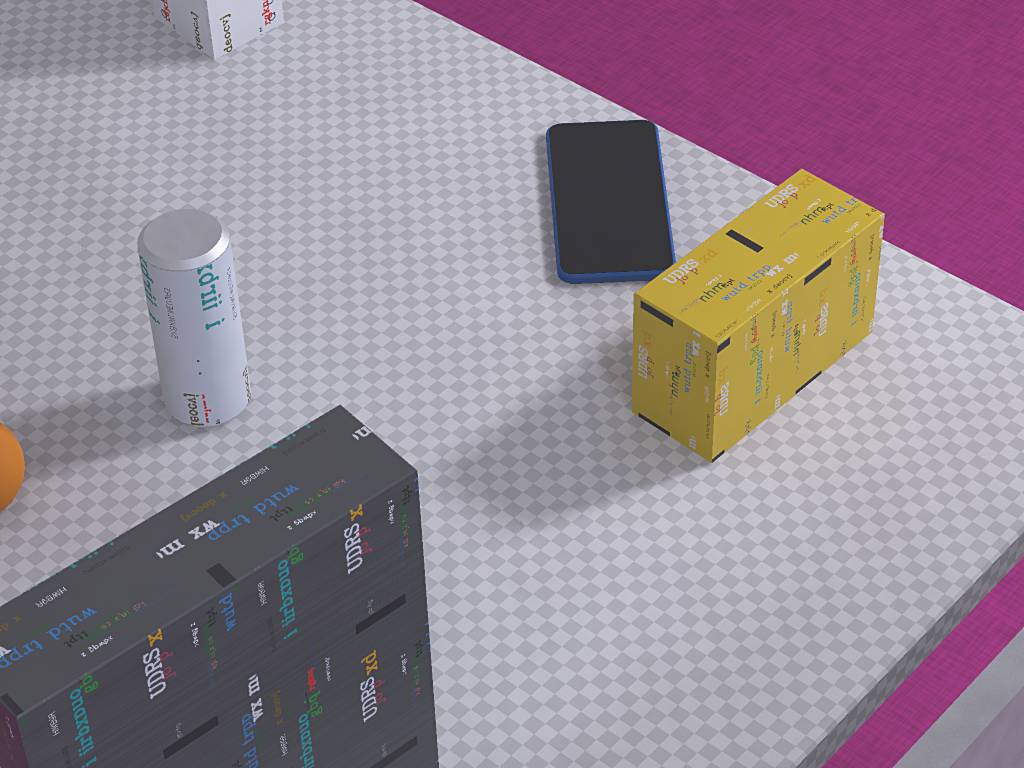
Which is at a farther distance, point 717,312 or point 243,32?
point 243,32

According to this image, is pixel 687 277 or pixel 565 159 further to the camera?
pixel 565 159

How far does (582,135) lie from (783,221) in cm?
24.5

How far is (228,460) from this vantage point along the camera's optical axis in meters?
1.481

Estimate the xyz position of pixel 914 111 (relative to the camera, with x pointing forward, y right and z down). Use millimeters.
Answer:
(3219, 521, -353)

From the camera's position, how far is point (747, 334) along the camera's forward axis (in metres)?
1.423

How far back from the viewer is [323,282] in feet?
5.225

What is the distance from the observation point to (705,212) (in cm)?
163.3

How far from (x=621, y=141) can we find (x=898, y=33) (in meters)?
1.750

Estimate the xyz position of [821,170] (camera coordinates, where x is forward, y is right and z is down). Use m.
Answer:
(3.138, 0.390, -0.269)

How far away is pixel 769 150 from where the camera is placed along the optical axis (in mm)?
3169

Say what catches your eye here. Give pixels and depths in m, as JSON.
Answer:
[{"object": "box", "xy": [755, 313], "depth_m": 1.419}, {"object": "phone", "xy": [609, 202], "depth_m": 1.630}]

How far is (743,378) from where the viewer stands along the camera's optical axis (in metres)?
1.446

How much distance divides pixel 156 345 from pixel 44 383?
104 millimetres

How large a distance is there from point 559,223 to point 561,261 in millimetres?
37

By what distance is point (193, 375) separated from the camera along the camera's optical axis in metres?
1.466

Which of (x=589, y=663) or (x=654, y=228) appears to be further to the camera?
(x=654, y=228)

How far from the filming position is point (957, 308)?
61.46 inches
